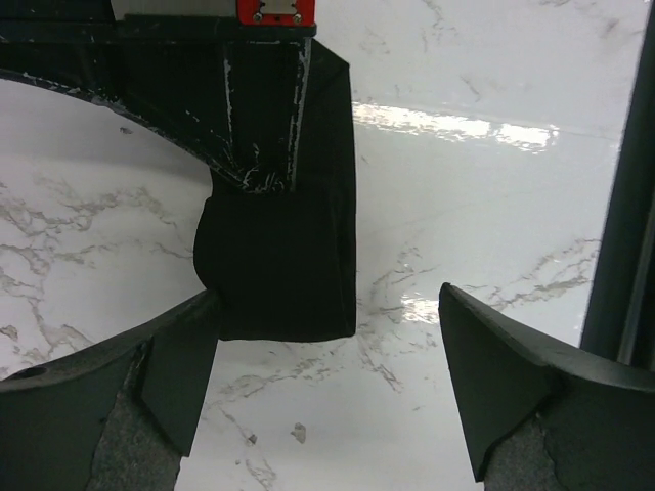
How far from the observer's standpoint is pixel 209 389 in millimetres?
201

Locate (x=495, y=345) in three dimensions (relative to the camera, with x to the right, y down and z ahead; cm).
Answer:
(4.0, 2.4, 9.8)

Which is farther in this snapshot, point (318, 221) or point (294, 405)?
point (294, 405)

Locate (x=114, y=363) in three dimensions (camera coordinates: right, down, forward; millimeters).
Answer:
(-44, 23, 80)

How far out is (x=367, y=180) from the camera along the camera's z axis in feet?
0.63

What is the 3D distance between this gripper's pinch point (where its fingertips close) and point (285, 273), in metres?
0.02

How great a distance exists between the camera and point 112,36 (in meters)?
0.10

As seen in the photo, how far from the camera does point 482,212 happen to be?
0.649ft

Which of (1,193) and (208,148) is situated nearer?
(208,148)

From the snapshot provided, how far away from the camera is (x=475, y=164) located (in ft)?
0.64

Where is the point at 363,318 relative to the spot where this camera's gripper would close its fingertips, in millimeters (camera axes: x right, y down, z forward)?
(17, 17, 52)

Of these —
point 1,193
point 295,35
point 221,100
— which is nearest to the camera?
point 295,35

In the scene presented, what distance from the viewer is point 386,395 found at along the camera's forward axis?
20.7 cm

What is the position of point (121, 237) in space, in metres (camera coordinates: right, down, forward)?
(-0.101, -0.005, 0.190)

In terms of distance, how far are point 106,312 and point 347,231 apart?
0.12m

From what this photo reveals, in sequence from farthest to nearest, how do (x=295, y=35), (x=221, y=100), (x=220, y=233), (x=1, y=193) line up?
(x=1, y=193), (x=220, y=233), (x=221, y=100), (x=295, y=35)

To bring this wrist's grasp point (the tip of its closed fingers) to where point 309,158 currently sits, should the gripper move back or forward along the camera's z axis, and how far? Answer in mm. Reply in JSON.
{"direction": "forward", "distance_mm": 33}

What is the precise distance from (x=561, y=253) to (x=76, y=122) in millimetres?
242

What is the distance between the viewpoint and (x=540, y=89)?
19.2 centimetres

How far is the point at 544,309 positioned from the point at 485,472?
0.12 metres

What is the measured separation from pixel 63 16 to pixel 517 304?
211mm

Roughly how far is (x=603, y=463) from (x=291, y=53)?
12.4 cm

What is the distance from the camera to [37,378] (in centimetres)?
7.0

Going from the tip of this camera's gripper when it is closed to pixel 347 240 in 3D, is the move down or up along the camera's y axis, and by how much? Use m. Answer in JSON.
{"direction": "up", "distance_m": 0.022}

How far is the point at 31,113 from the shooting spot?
0.18 m

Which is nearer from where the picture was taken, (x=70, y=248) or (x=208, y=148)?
(x=208, y=148)

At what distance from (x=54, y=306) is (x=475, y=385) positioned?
0.19 meters
